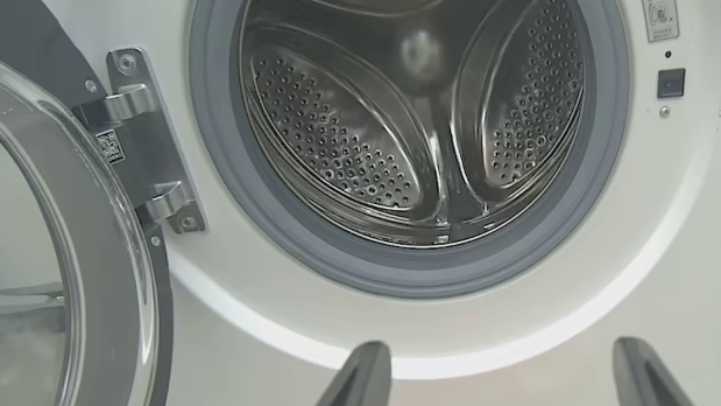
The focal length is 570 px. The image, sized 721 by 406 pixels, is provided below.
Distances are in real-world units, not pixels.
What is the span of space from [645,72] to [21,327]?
1.381ft

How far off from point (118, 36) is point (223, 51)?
0.068 m

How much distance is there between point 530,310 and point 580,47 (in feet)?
0.731

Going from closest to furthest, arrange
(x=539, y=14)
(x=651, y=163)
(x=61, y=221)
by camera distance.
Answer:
1. (x=61, y=221)
2. (x=651, y=163)
3. (x=539, y=14)

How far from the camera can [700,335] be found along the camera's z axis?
0.455 m

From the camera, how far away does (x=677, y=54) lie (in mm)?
390

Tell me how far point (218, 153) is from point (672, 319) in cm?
39.4

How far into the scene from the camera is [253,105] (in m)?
0.490

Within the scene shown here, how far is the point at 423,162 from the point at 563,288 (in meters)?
0.344

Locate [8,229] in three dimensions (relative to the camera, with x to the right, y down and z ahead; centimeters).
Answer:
(-17.3, 1.4, 32.1)

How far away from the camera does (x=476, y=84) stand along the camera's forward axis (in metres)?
0.725

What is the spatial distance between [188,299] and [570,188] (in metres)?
0.313

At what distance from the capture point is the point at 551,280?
46.9cm

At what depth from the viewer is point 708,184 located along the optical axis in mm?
404

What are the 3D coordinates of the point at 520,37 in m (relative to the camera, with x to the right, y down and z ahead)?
(0.193, -0.202, 0.697)

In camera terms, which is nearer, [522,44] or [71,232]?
[71,232]

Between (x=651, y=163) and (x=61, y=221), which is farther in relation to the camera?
(x=651, y=163)

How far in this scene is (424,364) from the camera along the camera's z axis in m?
0.501

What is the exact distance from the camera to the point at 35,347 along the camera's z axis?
0.337 meters

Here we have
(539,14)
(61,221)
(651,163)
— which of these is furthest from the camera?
(539,14)

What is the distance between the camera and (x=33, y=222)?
33.1 cm

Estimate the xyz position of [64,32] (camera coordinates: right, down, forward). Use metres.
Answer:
(-0.169, -0.098, 0.378)
